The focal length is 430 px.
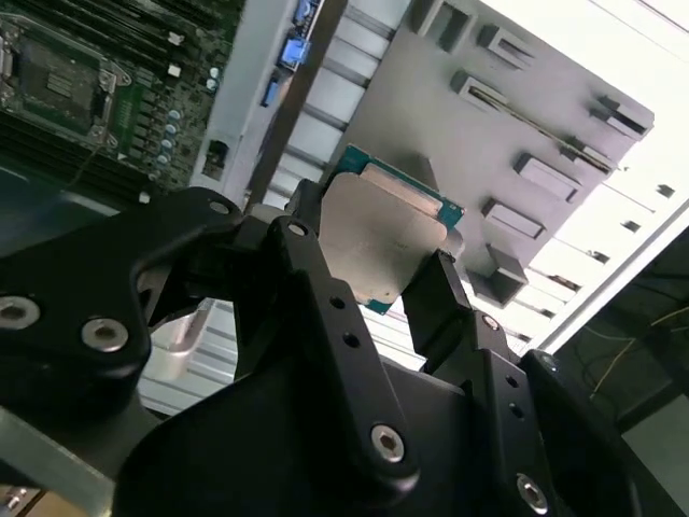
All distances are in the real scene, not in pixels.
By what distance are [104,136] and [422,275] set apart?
32.7 centimetres

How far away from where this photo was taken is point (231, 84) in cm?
18.7

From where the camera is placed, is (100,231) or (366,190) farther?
(366,190)

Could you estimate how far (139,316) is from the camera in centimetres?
6.6

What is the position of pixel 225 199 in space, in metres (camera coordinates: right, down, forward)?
(-0.030, -0.015, 0.110)

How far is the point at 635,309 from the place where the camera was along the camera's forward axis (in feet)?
4.66

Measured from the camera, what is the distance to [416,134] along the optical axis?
0.36 m

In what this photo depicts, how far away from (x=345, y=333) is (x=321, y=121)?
1.017 feet

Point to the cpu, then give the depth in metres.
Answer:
[382, 231], 0.141 metres

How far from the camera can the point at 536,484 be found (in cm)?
6.8

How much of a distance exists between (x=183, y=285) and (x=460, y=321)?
0.08 m

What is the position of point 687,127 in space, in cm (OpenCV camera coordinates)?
(28.6, -10.7, 34.9)

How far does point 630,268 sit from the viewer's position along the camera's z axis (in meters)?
0.42

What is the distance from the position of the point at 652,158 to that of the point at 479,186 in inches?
5.87

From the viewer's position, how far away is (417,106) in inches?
13.60

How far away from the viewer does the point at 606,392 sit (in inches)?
65.90

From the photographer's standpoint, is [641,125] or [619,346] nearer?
[641,125]

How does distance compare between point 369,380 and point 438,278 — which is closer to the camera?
point 369,380
